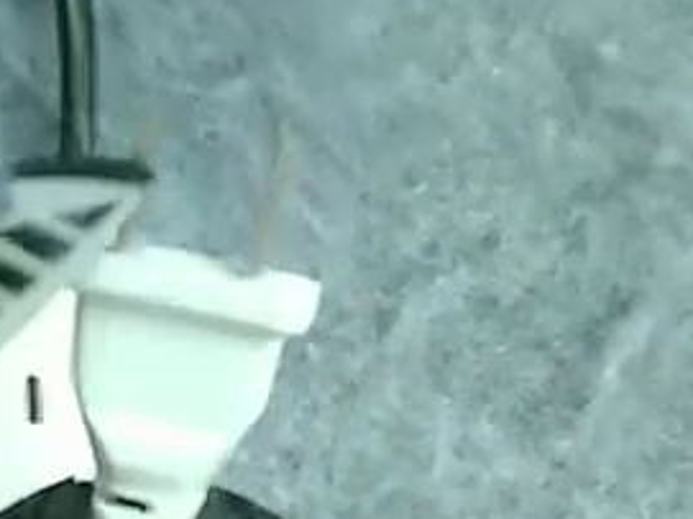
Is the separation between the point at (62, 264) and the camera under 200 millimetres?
Yes

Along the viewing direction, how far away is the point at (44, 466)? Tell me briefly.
I'd estimate 152 millimetres.

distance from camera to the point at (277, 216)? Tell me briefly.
It's roughly 173 millimetres from the lens.

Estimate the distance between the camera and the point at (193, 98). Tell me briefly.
Maybe 170 millimetres.

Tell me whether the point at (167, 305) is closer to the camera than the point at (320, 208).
Yes

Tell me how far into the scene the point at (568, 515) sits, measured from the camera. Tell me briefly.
The point at (568, 515) sits about 182 millimetres away.

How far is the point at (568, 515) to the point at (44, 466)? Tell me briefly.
My estimate is 82 millimetres.

